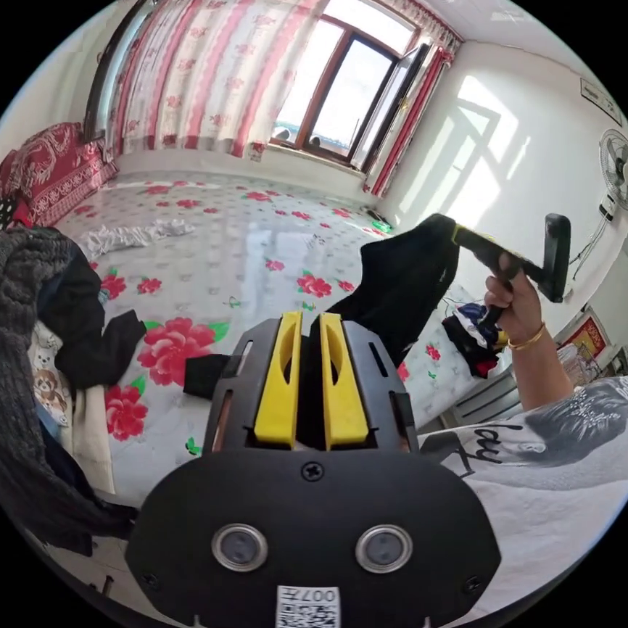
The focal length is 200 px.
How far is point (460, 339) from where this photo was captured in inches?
33.65

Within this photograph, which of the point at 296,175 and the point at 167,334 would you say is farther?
the point at 296,175

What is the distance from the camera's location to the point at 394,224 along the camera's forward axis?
2.020m

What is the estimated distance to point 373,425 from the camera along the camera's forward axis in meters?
0.063

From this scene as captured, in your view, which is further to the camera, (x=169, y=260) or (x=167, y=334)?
(x=169, y=260)

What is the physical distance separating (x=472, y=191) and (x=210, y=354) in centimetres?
206.2

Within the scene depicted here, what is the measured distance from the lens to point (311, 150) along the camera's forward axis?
173.6 centimetres

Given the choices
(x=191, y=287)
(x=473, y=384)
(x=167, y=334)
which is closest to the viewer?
(x=167, y=334)

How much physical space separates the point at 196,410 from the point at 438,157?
246.5cm

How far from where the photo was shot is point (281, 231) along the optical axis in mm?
1096

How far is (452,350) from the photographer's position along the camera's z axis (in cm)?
86.1

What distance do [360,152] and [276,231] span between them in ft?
5.403

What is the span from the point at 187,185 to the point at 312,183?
1.197 meters

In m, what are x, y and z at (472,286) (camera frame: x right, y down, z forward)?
(1.296, -0.222, 1.355)

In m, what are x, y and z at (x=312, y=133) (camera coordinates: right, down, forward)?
(-0.019, -1.881, 1.634)

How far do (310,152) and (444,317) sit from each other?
200.3cm

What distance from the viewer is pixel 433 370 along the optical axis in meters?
0.716

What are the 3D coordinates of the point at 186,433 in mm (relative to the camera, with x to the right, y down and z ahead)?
(-268, 250, 335)

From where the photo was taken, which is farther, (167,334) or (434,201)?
(434,201)

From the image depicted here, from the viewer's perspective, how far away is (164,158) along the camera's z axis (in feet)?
3.817

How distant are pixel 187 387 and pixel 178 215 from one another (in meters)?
0.982

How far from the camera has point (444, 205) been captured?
4.806ft

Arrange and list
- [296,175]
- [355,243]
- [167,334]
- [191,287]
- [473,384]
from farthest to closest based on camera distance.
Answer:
[296,175], [355,243], [473,384], [191,287], [167,334]
